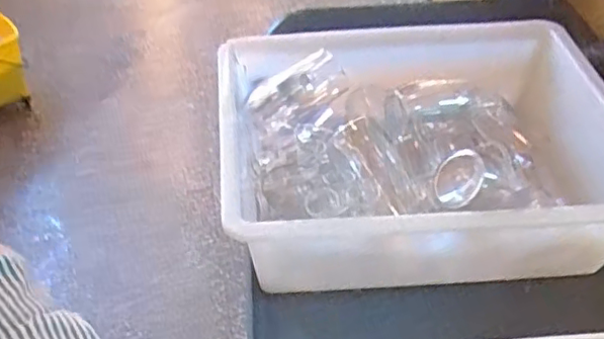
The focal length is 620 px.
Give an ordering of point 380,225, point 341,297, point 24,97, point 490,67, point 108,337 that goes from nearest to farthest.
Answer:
point 380,225 → point 341,297 → point 490,67 → point 108,337 → point 24,97

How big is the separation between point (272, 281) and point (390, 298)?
122 millimetres

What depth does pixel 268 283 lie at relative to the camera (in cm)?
59.9

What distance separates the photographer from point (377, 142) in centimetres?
63.6

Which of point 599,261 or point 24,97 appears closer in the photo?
point 599,261

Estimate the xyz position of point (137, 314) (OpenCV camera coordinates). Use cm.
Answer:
(-44.4, 38.9, 164.3)

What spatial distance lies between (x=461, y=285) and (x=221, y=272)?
1.149 m

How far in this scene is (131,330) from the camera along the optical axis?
1588 millimetres

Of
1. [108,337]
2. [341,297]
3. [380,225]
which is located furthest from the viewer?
[108,337]

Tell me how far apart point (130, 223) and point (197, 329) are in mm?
531

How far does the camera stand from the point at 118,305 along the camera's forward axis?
1.663 meters

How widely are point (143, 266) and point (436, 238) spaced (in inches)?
53.91

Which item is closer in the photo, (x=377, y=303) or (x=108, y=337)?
(x=377, y=303)

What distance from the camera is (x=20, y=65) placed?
230.1 centimetres

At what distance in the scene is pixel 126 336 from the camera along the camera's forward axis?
1.585 metres

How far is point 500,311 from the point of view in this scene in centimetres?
63.7

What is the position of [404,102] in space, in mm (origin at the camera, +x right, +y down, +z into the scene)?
(111, -73, 688)

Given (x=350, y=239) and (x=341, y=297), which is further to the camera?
(x=341, y=297)

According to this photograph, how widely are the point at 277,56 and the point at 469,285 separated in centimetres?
36.0

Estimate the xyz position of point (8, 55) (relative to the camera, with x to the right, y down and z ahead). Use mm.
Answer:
(-1094, -425, 2255)

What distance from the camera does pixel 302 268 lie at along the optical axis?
1.900 feet

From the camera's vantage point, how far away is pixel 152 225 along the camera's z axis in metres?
1.941

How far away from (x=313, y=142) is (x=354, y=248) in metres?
0.130
